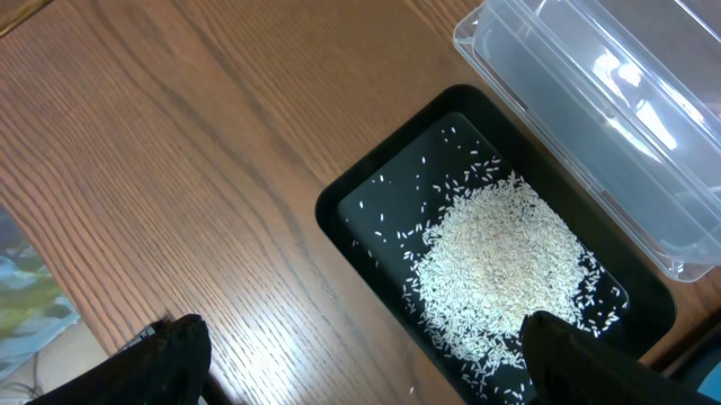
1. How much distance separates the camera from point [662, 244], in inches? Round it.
13 in
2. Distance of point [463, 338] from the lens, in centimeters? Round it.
33 cm
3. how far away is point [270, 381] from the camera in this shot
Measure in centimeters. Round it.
33 cm
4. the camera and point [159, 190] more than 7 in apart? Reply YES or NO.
YES
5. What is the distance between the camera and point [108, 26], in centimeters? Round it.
39 cm
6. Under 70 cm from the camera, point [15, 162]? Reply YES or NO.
YES
